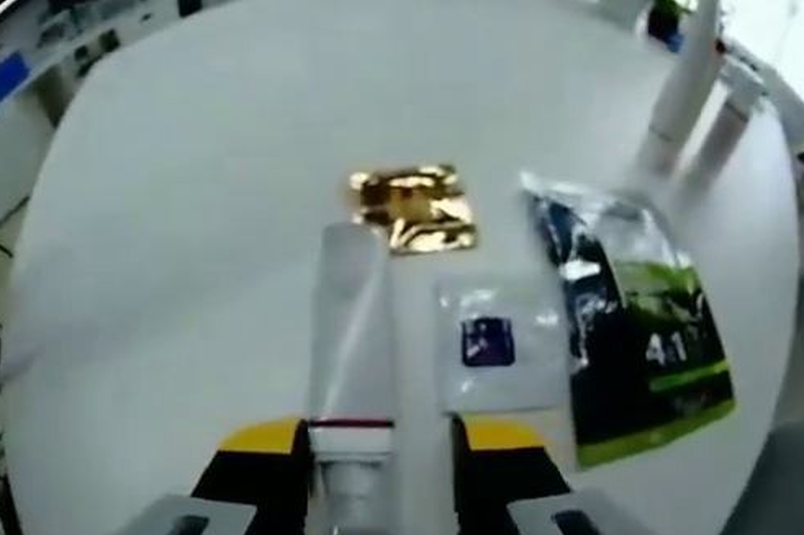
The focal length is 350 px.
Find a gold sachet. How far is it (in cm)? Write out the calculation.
Location: (413, 208)
Edge pixels: (357, 215), (468, 205)
Size in pixels = √((468 - 357)² + (215 - 205)²) = 111 px
Physical size ≈ 6.1 cm
Depth = focal length · physical size / size in pixels = 350 · 6.1 / 111 = 19.2 cm
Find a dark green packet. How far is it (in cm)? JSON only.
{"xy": [629, 337], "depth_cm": 12.9}
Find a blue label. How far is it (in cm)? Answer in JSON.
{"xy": [498, 344], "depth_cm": 13.7}
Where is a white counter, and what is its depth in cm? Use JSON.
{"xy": [203, 164], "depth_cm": 22.1}
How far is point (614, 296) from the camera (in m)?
0.142
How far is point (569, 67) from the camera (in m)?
0.306
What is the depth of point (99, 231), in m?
0.193
